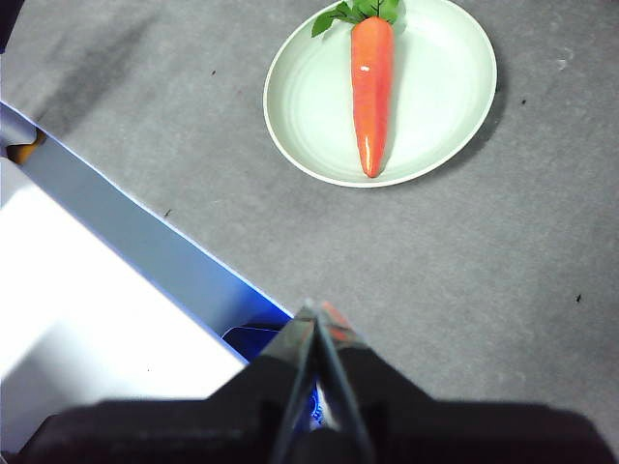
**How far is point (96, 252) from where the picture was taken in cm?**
42.7

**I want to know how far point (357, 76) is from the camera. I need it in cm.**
37.3

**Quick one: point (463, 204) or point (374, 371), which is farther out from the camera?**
point (463, 204)

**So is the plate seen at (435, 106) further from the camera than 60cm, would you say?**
No.

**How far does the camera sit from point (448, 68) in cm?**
38.6

